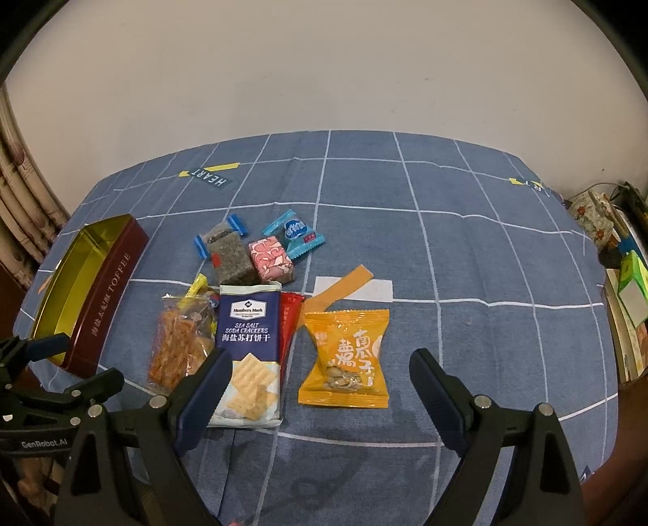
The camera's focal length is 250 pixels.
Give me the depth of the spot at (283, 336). Around 7.8 inches
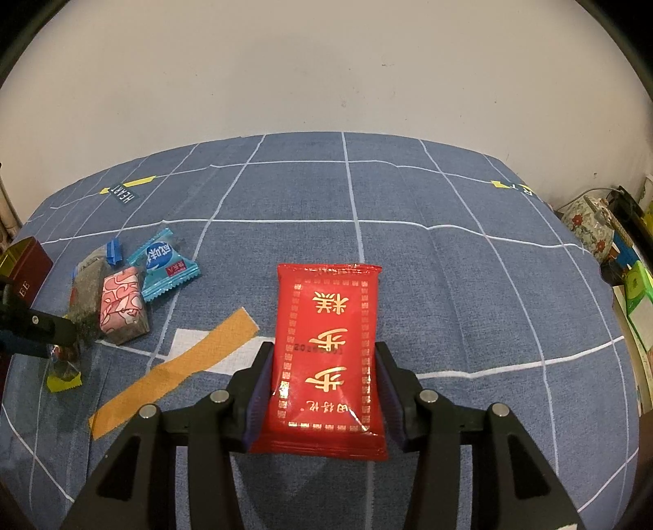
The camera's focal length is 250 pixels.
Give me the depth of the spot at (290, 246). Around 7.1 inches
